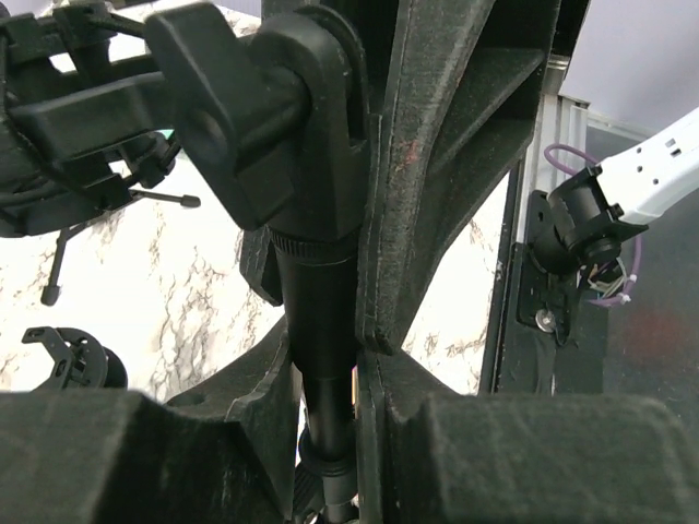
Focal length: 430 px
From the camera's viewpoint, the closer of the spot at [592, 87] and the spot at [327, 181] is the spot at [327, 181].
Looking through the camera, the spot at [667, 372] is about 19.9 inches away.
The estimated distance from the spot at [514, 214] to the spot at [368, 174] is 21.4 inches.
